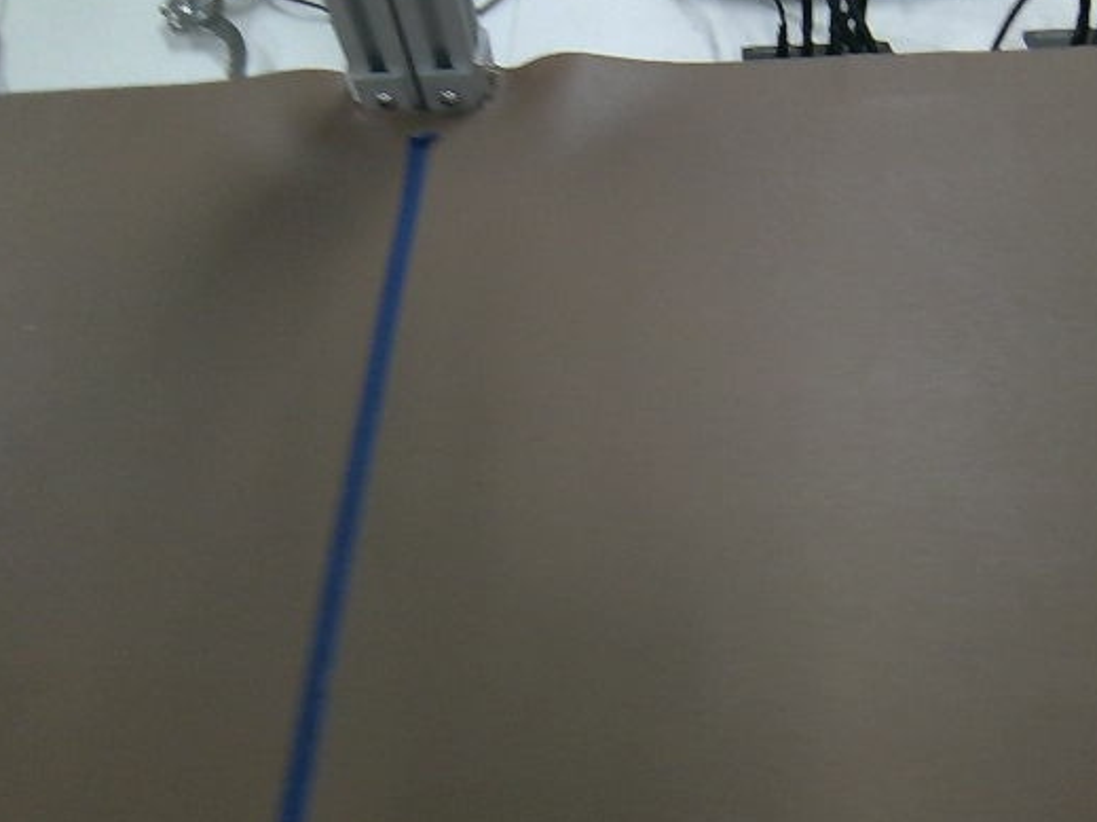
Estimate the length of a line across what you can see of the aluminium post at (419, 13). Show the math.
Physical size ~ 6.6 cm
Edges: (336, 36), (471, 0)
Size in pixels = sqrt((471 - 336)**2 + (36 - 0)**2) = 140 px
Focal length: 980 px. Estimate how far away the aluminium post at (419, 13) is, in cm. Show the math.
Depth = focal length * physical size / size in pixels = 980 * 6.6 / 140 = 46.2 cm
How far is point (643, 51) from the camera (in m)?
0.651
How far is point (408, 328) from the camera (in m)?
0.437
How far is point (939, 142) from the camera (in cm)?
46.2
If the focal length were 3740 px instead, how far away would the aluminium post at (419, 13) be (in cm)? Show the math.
Depth = focal length * physical size / size in pixels = 3740 * 6.6 / 140 = 176.3 cm
